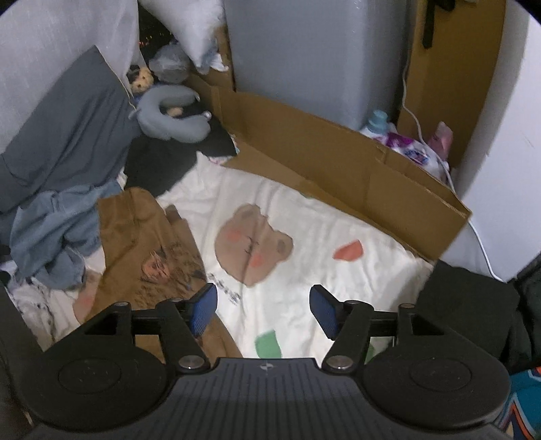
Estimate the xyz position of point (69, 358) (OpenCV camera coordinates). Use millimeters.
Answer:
(-54, 35, 47)

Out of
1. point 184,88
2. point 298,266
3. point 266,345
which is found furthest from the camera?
point 184,88

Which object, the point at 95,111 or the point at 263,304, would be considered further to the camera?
the point at 95,111

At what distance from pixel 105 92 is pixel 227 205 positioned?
1.958ft

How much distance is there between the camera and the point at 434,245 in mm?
506

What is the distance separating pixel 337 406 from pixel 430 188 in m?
0.54

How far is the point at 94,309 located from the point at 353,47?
908 millimetres

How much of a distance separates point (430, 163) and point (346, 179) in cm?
22.9

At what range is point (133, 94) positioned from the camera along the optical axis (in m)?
0.76

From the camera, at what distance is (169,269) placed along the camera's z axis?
56.4 cm

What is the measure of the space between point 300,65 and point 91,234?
0.76 metres

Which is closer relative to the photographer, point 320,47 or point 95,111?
point 320,47

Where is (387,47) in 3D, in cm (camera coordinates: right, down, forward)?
(31.7, -48.9, 49.5)

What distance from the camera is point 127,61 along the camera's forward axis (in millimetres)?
664

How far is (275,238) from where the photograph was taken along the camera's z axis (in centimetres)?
62.9

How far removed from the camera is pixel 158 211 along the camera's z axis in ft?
2.13

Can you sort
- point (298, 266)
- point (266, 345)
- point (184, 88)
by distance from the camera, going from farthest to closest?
point (184, 88) → point (298, 266) → point (266, 345)

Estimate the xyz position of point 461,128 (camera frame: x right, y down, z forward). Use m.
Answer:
(0.579, -0.306, 0.558)

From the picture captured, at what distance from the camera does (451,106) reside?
53.8cm

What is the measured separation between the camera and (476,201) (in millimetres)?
379

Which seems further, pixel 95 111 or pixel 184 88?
pixel 184 88

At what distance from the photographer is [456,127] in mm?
568

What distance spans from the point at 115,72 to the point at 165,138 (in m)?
0.35
